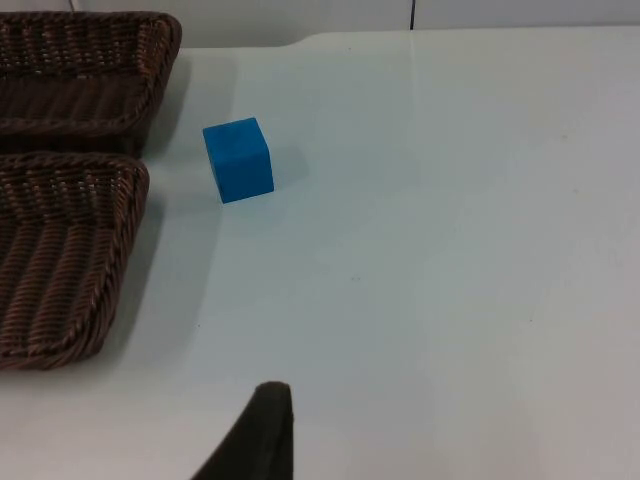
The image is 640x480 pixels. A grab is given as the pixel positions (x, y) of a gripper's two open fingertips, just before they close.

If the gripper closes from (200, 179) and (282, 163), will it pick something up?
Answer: Yes

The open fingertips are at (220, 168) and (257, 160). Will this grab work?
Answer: No

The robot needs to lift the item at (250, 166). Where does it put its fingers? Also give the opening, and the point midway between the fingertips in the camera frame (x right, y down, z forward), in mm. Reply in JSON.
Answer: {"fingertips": [[201, 175], [277, 157]], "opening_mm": 71, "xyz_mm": [-71, -82, 551]}

